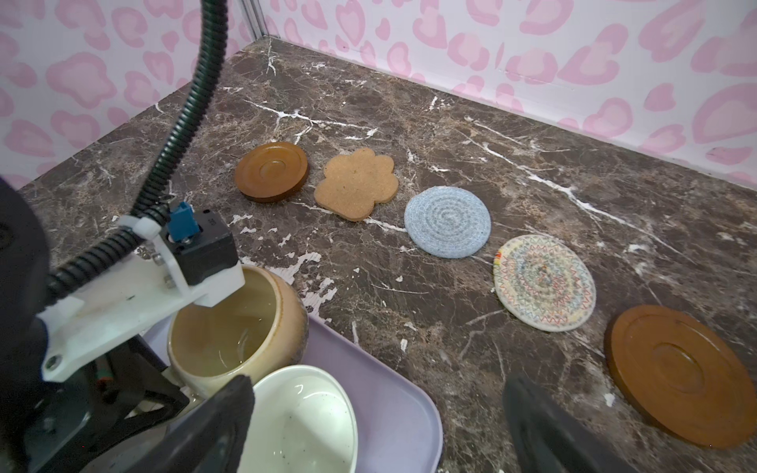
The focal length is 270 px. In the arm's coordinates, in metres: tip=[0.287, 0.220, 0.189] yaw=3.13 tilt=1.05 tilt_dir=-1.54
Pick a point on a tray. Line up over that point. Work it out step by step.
Tray: at (400, 440)
Spot straight below the gripper: (387, 408)
Error right in the picture ≈ 0.010 m
Error up in the picture ≈ -0.023 m
Picture right, in the arm's axes = (cos(yaw), sin(yaw)) = (cos(3.13), sin(3.13)) = (-1.000, 0.012)
Picture up, in the arm's axes = (-sin(yaw), cos(yaw)) = (-0.012, -1.000)
Move = error right · picture right + error up · picture up = 0.010 · (-1.000, 0.012) + (-0.023) · (-0.012, -1.000) = (-0.010, 0.023) m
New position = tip + move = (0.287, 0.220) + (-0.010, 0.023) = (0.277, 0.243) m
Length of the move = √((-0.010)² + 0.023²) = 0.025 m
Lined up already (within 0.02 m)? 0.025 ≥ 0.02, so no
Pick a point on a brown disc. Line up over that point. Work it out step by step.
Brown disc: at (272, 170)
Spot straight below the gripper: (387, 408)
Error right in the picture ≈ -0.164 m
Error up in the picture ≈ 0.290 m
Picture right, in the arm's axes = (cos(yaw), sin(yaw)) = (cos(3.13), sin(3.13)) = (-1.000, 0.012)
Picture up, in the arm's axes = (-sin(yaw), cos(yaw)) = (-0.012, -1.000)
Move = error right · picture right + error up · picture up = -0.164 · (-1.000, 0.012) + 0.290 · (-0.012, -1.000) = (0.161, -0.292) m
New position = tip + move = (0.287, 0.220) + (0.161, -0.292) = (0.448, -0.072) m
Length of the move = √(0.161² + (-0.292)²) = 0.333 m
Lined up already (within 0.02 m)? 0.333 ≥ 0.02, so no
